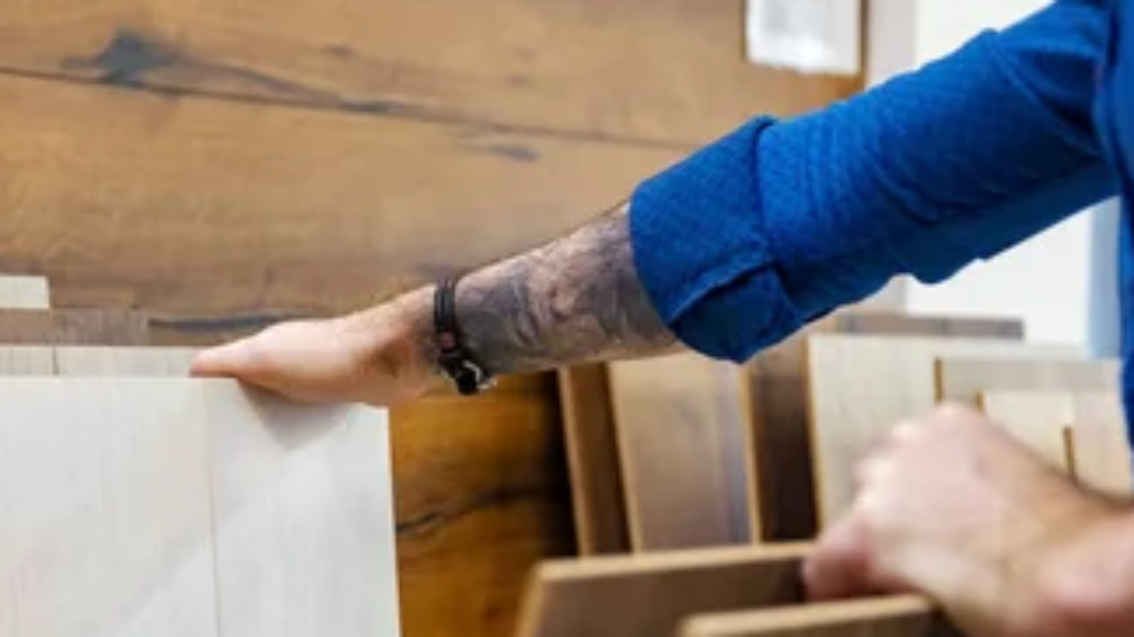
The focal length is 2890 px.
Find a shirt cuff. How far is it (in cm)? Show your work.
Position in the image: (712, 250)
Edges: (698, 152), (733, 362)
Apparent span = √((733 − 698)² + (362 − 152)²) = 213 px
Actual span ≈ 14.6 cm
Depth = focal length × actual span / apparent span = 2890 × 14.6 / 213 = 198.1 cm
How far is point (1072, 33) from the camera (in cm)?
177.5
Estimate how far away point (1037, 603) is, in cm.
147.3
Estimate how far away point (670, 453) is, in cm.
275.1
